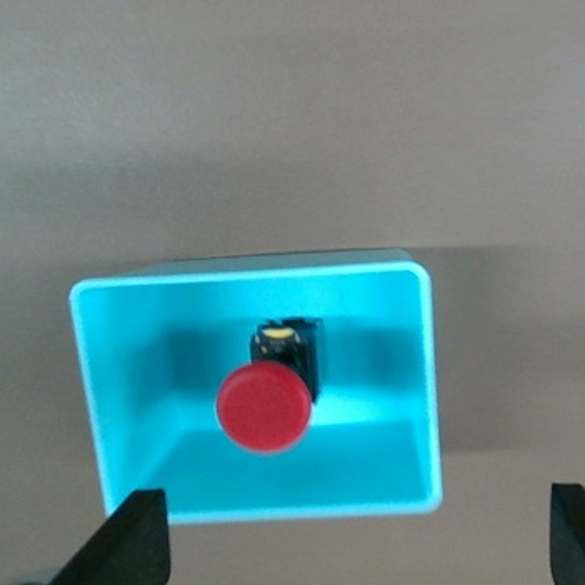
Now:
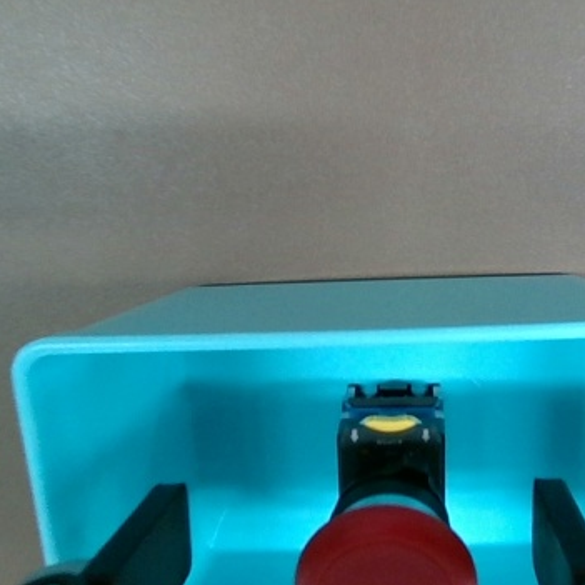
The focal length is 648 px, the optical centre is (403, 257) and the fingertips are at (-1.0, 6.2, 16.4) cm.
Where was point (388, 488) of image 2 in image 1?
[271, 361]
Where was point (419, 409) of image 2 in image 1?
[300, 328]
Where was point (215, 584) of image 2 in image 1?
[187, 446]
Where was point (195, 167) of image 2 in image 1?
[168, 189]
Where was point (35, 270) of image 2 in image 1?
[73, 254]
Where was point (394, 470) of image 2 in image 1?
[277, 356]
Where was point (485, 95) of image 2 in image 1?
[339, 140]
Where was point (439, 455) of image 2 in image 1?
[307, 355]
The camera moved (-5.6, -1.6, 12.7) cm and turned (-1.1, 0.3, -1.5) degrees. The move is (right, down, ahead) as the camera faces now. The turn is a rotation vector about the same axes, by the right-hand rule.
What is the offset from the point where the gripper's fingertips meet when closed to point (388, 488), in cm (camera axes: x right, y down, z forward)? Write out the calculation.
Match in image 1: (271, 361)
Lens distortion: small
With the camera's turn undone = (271, 361) rotated by (1.1, -0.3, 1.5) degrees = (265, 345)
Disparity in y = 345 - 488 = -143 px
Pixels from centre = 345 - 257 = 88 px
Depth = (focal length * move down - pixels from centre * move ahead) / disparity = (648 * (-1.6) - 88 * 12.7) / (-143) = (-1036.8 - 1117.6) / (-143) = -2154.4 / (-143) = 15.1 cm
Right of the camera = (x - centre x) * depth / focal length = (388 - 403) * 15.1 / 648 = -0.3 cm
Down from the camera = (y - centre y) * depth / focal length = (488 - 257) * 15.1 / 648 = 5.4 cm
From the fingertips = (right, down, depth) - fingertips = (-0.3, 5.4, 15.1) - (-1.0, 6.2, 16.4) = (0.7, -0.8, -1.3) cm
Would the fingertips close on that exact spot? yes
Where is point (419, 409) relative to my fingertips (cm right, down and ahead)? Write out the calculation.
Match in image 1: (300, 328)
Lens distortion: small
With the camera's turn undone = (300, 328) rotated by (1.1, -0.3, 1.5) degrees = (295, 313)
Disparity in x = 295 - 419 = -124 px
Pixels from centre = 295 - 403 = -108 px
Depth = (focal length * move right - pixels from centre * move ahead) / disparity = (648 * (-5.6) - (-108) * 12.7) / (-124) = (-3628.8 - (-1371.6)) / (-124) = -2257.2 / (-124) = 18.2 cm
Right of the camera = (x - centre x) * depth / focal length = (419 - 403) * 18.2 / 648 = 0.4 cm
Down from the camera = (y - centre y) * depth / focal length = (409 - 257) * 18.2 / 648 = 4.3 cm
From the fingertips = (right, down, depth) - fingertips = (0.4, 4.3, 18.2) - (-1.0, 6.2, 16.4) = (1.4, -1.9, 1.8) cm
Would the fingertips close on that exact spot? no
